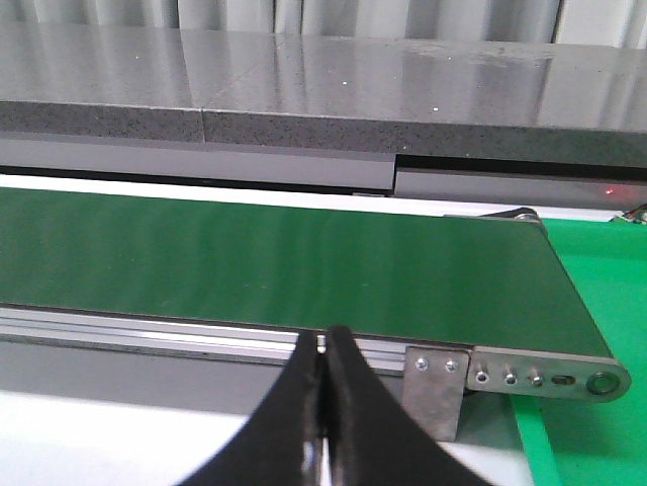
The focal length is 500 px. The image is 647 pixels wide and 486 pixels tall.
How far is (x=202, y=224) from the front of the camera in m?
0.38

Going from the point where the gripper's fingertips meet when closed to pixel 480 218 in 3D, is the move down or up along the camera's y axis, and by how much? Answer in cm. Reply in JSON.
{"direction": "up", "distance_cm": 4.2}

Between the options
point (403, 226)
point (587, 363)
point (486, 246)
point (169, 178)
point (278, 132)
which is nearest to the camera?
point (587, 363)

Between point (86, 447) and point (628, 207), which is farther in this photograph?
point (628, 207)

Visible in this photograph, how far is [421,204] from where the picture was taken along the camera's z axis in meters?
0.58

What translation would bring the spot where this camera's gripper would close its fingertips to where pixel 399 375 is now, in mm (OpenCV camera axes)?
(43, 50, 169)

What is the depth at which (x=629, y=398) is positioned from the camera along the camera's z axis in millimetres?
327

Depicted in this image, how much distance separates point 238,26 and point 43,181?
0.65m

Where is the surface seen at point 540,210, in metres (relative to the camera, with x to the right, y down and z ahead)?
(0.251, -0.024, 0.571)

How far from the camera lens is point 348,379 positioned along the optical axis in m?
0.09

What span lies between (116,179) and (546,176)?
1.678 ft

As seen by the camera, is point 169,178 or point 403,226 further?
point 169,178

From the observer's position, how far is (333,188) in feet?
1.98

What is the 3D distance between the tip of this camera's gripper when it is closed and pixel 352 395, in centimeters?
3.4

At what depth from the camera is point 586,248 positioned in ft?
1.56

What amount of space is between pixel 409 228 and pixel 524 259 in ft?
0.27

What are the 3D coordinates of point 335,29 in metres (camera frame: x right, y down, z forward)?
(0.032, -0.435, 1.081)

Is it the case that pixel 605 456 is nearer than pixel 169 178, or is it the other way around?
pixel 605 456

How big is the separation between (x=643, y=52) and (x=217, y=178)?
0.89m

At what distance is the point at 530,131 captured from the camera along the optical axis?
0.53 m

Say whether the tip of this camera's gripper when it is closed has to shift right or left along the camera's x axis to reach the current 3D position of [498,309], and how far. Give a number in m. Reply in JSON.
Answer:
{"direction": "right", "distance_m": 0.103}

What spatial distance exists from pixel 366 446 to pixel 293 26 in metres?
1.11

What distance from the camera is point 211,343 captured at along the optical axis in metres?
0.29

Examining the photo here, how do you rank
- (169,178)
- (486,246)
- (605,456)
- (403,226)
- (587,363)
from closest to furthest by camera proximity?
(587,363) → (605,456) → (486,246) → (403,226) → (169,178)

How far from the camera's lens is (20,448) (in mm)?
290

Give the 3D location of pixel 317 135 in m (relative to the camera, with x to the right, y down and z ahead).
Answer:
(-0.002, -0.107, 0.553)
